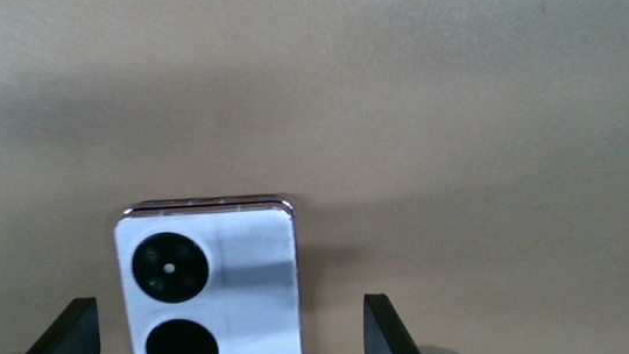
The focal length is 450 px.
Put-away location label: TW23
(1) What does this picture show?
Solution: A pale folding-style phone with round black panels on its back lies on a plain tan surface, with two dark gripper tips at the bottom edge.
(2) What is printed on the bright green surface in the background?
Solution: The background surface isn't bright green; it's a plain tan or beige with nothing printed on it.
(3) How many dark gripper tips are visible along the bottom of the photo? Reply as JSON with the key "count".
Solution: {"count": 2}
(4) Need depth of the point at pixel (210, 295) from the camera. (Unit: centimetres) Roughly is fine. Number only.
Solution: 18
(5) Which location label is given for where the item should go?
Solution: The location label given is TW23.
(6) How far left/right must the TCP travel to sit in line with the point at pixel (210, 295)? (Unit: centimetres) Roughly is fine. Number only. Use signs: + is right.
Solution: -1
